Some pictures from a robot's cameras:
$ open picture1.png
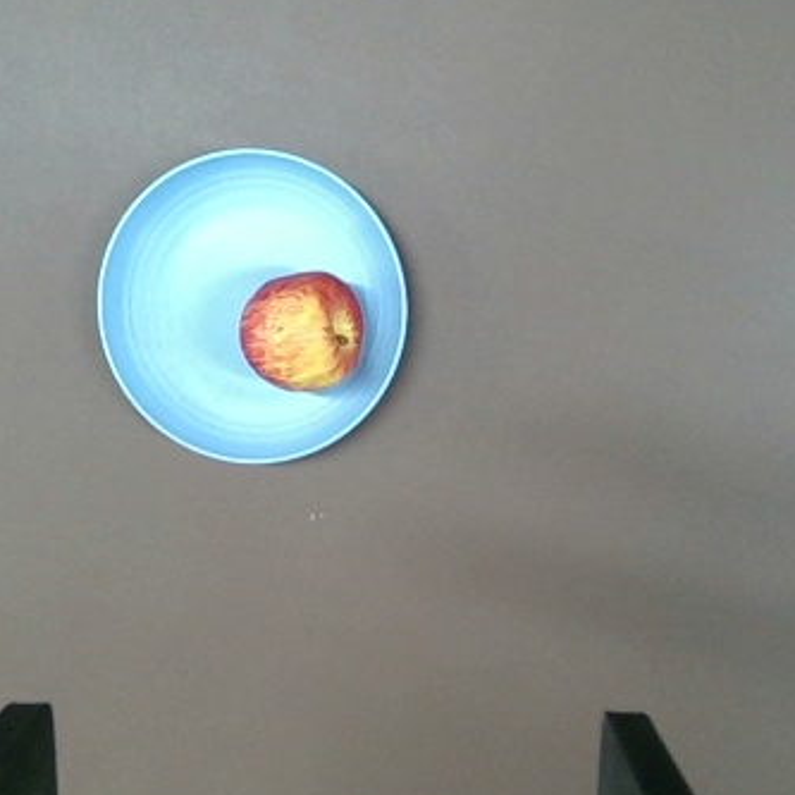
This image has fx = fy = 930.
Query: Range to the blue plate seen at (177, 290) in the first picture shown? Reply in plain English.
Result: The depth is 0.608m.
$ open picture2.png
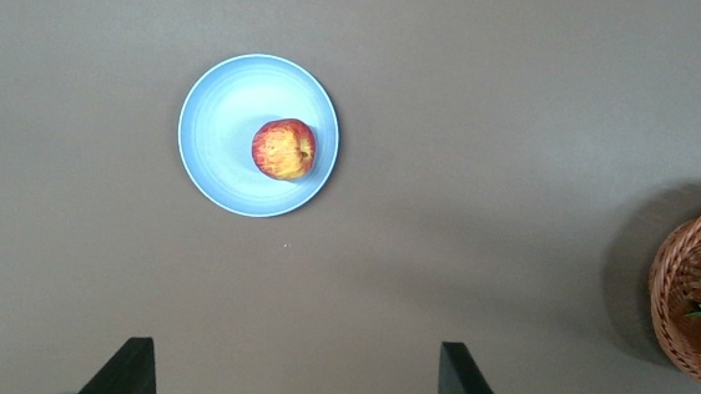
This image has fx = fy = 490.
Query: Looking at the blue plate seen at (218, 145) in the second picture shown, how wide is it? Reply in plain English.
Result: About 0.202m, judging by the image.
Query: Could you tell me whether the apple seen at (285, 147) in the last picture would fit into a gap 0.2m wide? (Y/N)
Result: Y
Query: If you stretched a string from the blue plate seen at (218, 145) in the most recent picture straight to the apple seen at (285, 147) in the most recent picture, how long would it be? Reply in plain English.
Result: 0.116m
